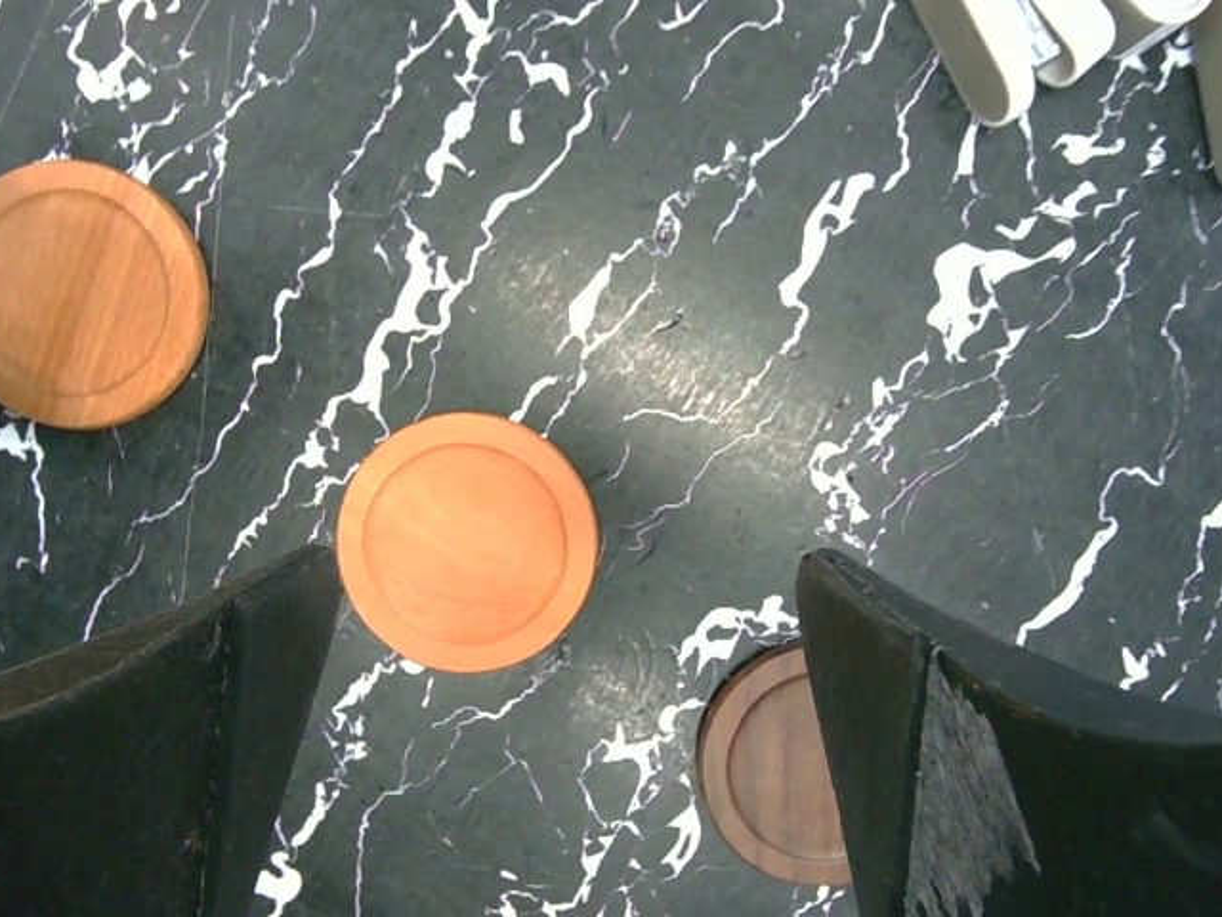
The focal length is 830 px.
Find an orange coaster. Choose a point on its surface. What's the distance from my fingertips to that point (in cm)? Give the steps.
Where the fingertips would meet: pixel (561, 565), depth ≈ 14.9 cm
Orange coaster: pixel (464, 514), depth ≈ 28.5 cm
Forward = object depth - fingertip depth = 28.5 - 14.9 = 13.6 cm
Right of the fingertips ≈ -4.0 cm
Down from the fingertips ≈ -0.1 cm
Distance = √(forward² + right² + down²) = √(13.6² + (-4.0)² + (-0.1)²) = 14.2 cm
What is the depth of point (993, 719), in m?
0.077
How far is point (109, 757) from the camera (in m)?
0.081
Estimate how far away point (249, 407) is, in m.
0.288
